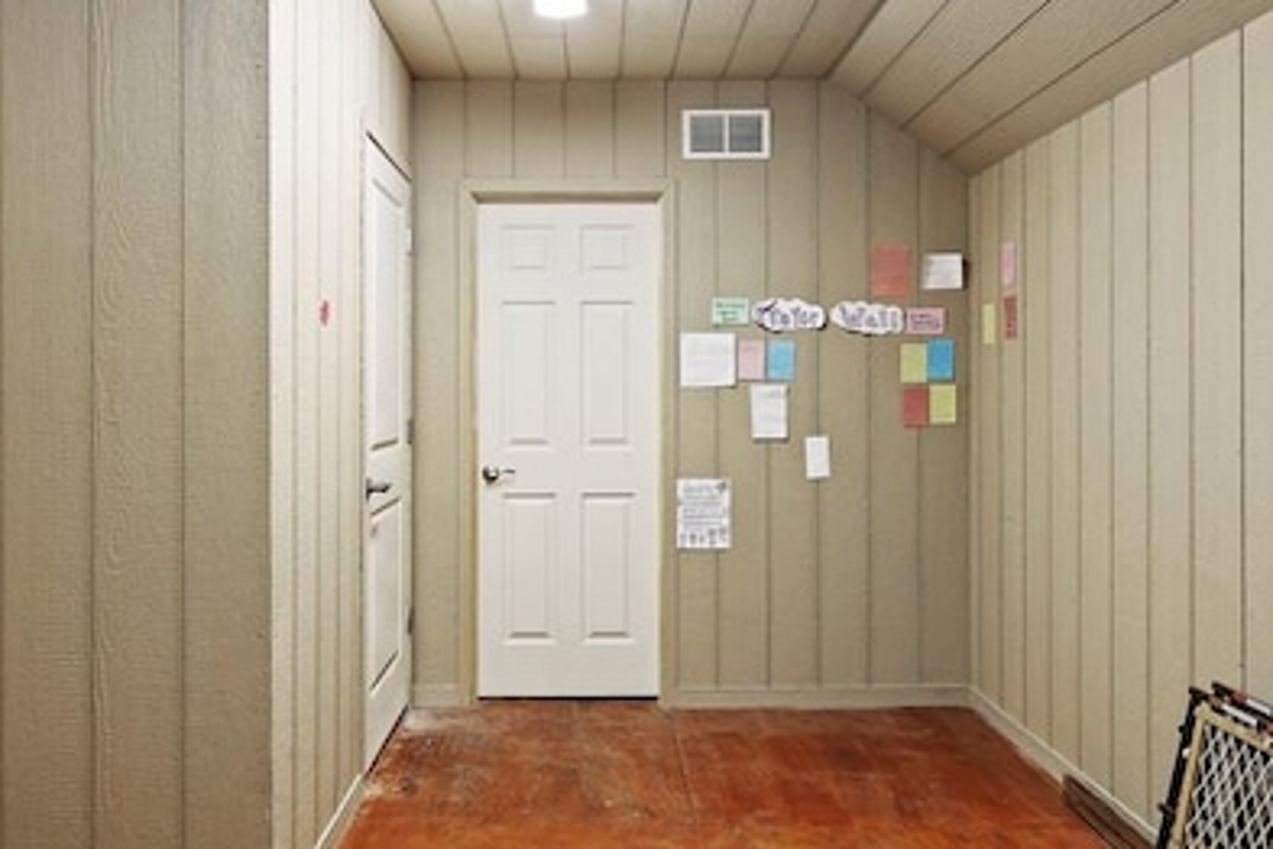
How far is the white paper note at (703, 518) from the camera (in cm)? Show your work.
Edges: (703, 478), (703, 551)
Actual size ≈ 28.9 cm
Size in pixels = 551 - 478 = 73 px
Focal length ≈ 1160 px
Distance = focal length * actual size / size in pixels = 1160 * 28.9 / 73 = 459.2 cm
